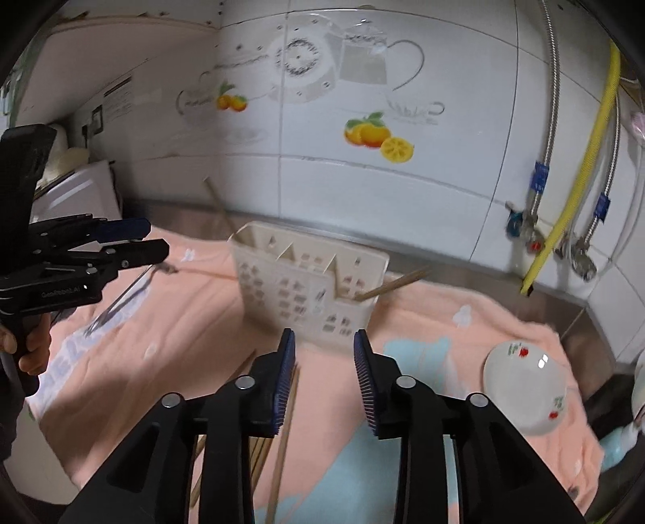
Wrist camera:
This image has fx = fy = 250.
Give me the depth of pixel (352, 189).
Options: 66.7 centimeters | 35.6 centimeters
35.6 centimeters

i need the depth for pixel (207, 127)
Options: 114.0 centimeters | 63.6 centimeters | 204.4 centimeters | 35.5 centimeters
35.5 centimeters

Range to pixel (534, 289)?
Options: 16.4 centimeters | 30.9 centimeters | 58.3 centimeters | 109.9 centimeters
30.9 centimeters

